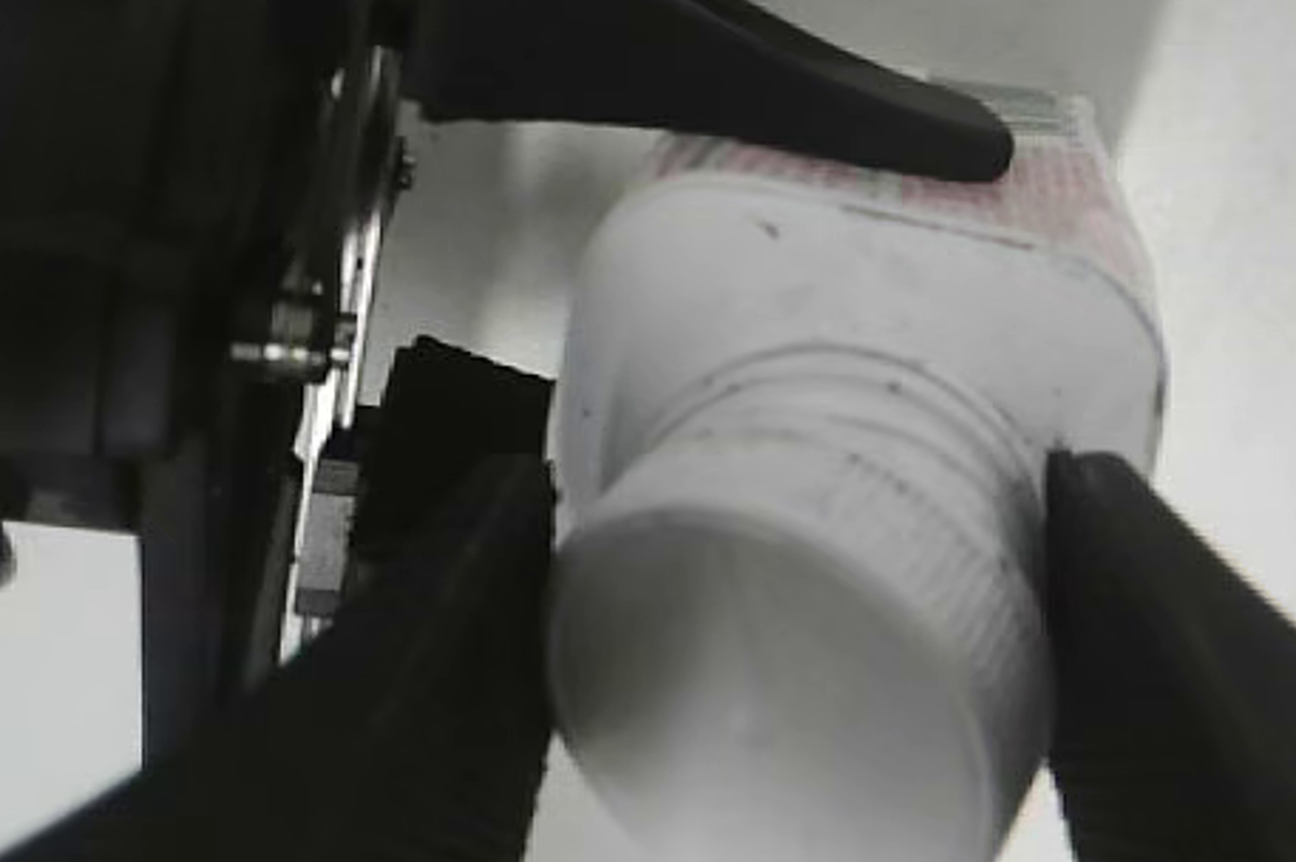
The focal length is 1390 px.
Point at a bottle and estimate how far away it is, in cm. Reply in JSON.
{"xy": [832, 361], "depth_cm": 11.7}
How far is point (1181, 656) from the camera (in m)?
0.086
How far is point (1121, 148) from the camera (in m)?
0.218
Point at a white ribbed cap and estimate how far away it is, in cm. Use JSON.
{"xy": [795, 642], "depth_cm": 10.0}
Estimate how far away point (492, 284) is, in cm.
24.2
